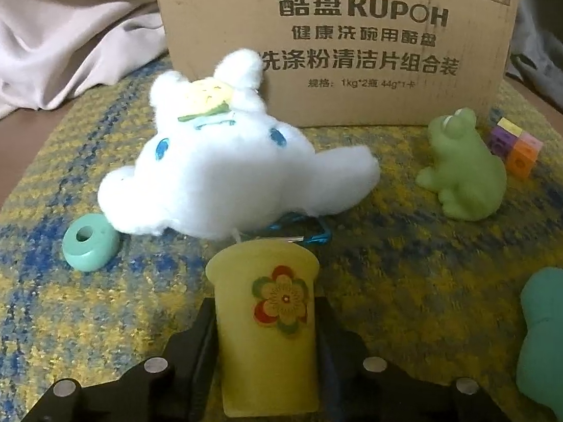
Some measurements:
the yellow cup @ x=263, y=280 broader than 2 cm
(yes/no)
yes
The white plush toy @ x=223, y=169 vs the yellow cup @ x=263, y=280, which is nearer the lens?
the yellow cup
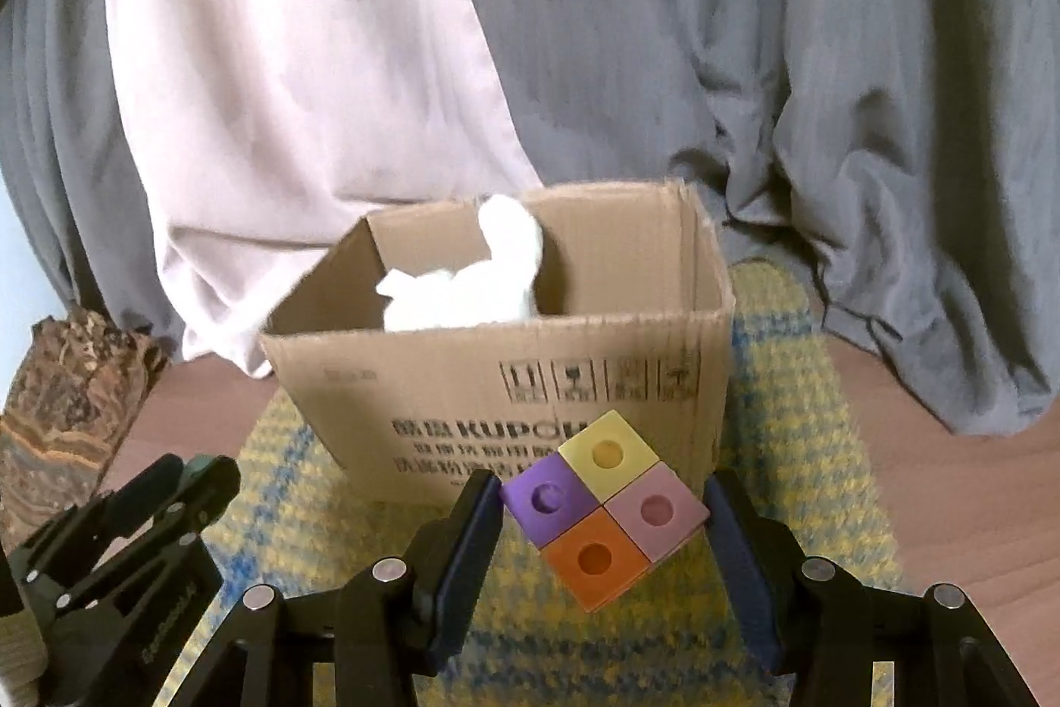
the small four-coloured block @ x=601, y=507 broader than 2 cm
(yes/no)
yes
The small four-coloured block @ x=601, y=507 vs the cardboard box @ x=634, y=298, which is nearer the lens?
the small four-coloured block
